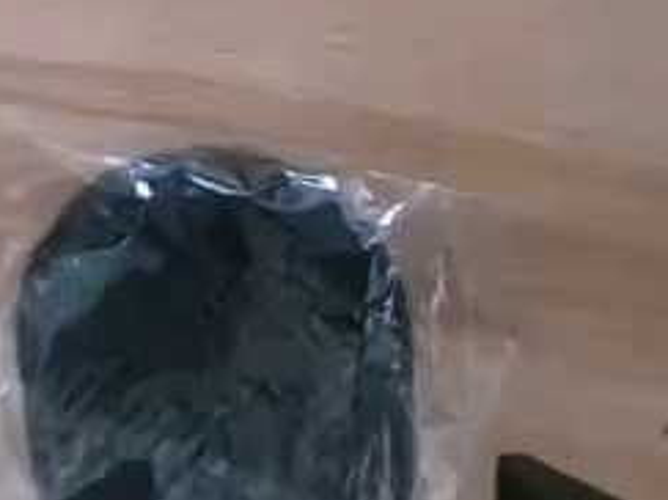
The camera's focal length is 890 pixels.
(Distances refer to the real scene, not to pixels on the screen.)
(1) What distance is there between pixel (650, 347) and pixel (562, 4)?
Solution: 6.2 centimeters.
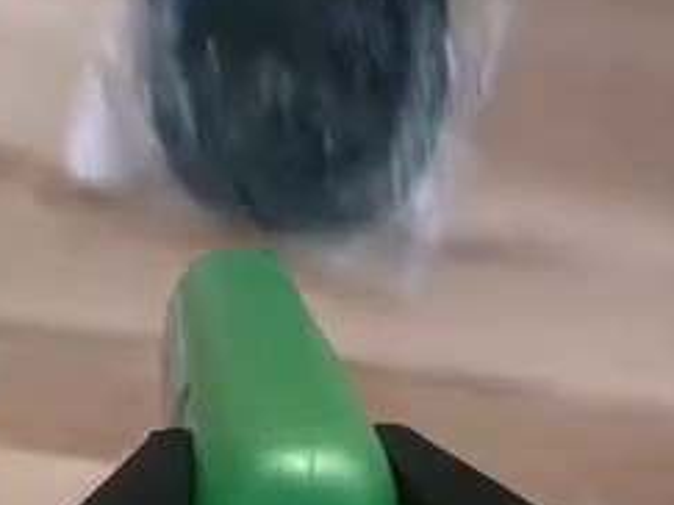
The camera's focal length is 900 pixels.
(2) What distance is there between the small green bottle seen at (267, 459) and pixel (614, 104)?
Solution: 19.5 centimeters.
